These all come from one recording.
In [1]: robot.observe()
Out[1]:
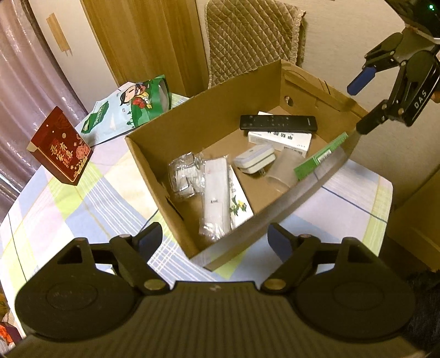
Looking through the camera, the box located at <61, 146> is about 13.7in away.
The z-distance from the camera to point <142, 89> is 17.4in.
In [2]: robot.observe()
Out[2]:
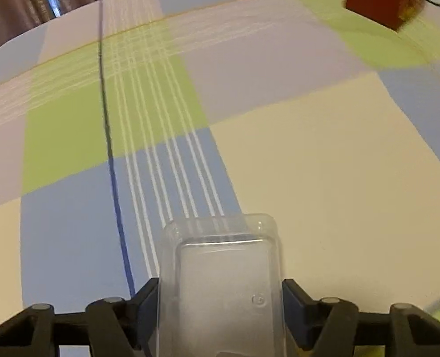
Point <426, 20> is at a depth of 11.4in.
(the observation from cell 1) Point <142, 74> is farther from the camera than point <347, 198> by 14.8in.
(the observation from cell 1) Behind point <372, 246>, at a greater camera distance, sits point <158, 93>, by 7.1in.
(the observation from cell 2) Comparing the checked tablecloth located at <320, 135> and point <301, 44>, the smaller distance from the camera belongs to the checked tablecloth located at <320, 135>.
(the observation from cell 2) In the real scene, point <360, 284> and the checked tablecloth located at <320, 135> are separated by 3.9in, point to point.
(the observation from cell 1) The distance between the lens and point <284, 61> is 13.3in.
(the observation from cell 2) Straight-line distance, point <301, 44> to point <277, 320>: 9.0in.
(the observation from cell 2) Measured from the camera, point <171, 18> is 12.3in away.
